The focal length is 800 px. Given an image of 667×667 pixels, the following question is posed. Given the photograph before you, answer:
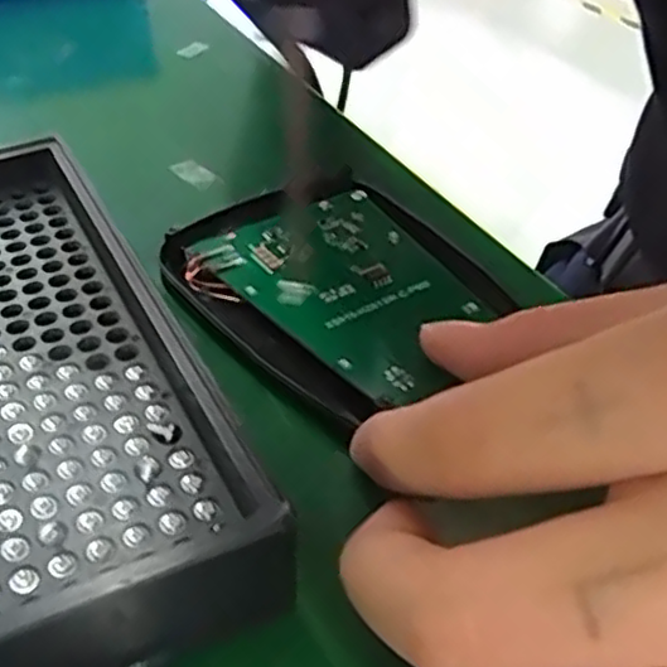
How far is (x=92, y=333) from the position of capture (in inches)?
6.22

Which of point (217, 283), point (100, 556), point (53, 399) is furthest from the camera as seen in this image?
point (217, 283)

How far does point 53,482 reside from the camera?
129mm

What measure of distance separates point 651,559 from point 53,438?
0.309 ft

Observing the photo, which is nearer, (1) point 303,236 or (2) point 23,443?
(2) point 23,443

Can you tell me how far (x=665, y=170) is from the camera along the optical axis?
283 mm

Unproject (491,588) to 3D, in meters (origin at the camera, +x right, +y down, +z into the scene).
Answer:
(0.018, 0.030, 0.098)

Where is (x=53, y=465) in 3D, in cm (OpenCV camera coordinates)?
(-4.8, 2.3, 13.2)

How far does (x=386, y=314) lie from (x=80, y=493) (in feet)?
0.27

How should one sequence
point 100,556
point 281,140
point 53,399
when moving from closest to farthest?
point 100,556, point 53,399, point 281,140

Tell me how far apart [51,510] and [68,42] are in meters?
0.32

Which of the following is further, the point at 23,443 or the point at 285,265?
the point at 285,265

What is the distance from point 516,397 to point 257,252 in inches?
3.88

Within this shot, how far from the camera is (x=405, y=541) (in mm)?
113

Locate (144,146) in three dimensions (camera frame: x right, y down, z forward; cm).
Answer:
(-10.1, -10.0, 41.6)

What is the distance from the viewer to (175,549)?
0.396 feet

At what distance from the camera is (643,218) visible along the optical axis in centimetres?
30.4

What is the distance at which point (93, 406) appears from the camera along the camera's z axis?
0.14 metres

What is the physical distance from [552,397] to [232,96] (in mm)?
342

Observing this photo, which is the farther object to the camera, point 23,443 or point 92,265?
point 92,265

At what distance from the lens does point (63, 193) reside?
0.20m

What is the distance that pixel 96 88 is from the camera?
39.5cm

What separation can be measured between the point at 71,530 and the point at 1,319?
0.190 feet
